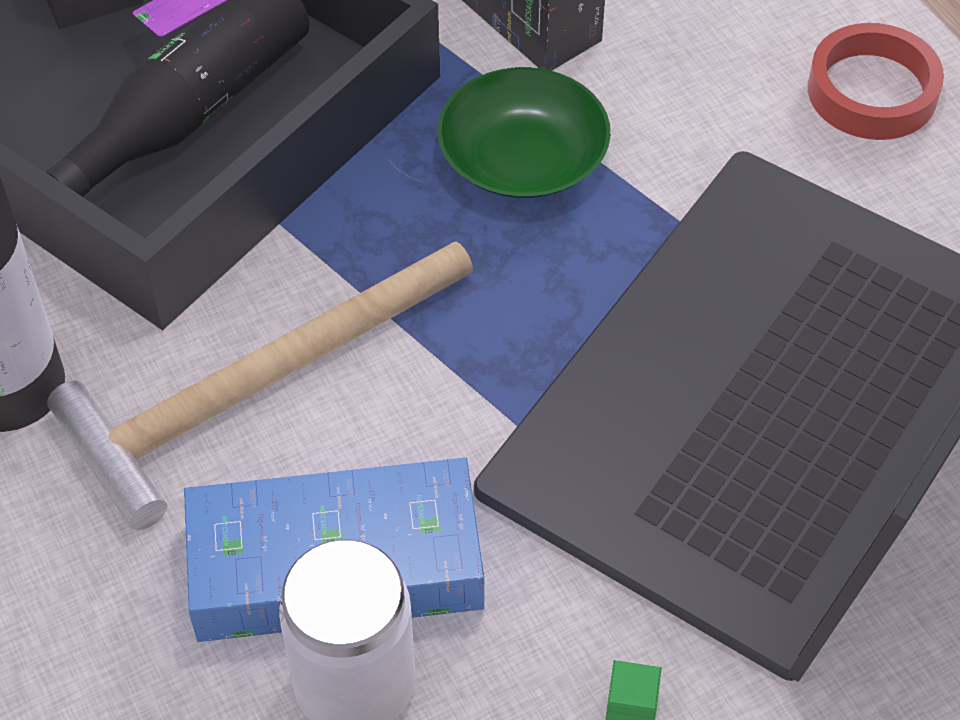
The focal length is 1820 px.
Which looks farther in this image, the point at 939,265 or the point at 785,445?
the point at 939,265

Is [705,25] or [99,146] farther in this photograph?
[705,25]

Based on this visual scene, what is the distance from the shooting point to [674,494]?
1143 mm

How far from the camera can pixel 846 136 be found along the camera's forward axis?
1.33 m

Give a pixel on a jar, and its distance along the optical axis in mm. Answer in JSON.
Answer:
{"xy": [348, 633], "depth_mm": 975}

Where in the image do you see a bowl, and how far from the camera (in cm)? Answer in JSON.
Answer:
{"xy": [524, 132], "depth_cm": 133.0}

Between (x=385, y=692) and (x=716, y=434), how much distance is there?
0.29 metres

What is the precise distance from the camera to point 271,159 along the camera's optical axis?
1231 millimetres

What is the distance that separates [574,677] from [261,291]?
356mm

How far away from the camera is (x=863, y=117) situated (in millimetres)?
1315

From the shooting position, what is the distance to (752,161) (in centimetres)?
130.4

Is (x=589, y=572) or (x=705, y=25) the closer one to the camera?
(x=589, y=572)

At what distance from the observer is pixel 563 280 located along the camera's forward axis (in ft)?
4.12

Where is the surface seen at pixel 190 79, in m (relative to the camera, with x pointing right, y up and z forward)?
(-0.205, 0.199, 1.289)

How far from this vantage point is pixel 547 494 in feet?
3.75

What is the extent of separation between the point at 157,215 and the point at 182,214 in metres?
0.10

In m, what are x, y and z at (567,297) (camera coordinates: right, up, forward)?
(0.060, 0.043, 1.247)

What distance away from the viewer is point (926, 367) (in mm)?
1198

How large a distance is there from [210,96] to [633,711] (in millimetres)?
544
